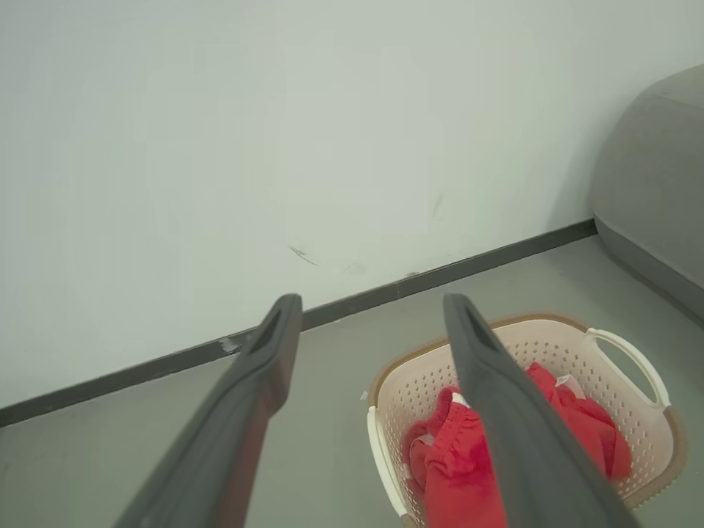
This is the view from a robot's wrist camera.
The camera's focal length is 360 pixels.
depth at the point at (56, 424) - 650mm
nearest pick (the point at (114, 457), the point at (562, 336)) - the point at (562, 336)
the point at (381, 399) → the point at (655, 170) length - 495mm
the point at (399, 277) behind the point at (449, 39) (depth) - 244mm
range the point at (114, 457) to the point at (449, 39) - 792mm
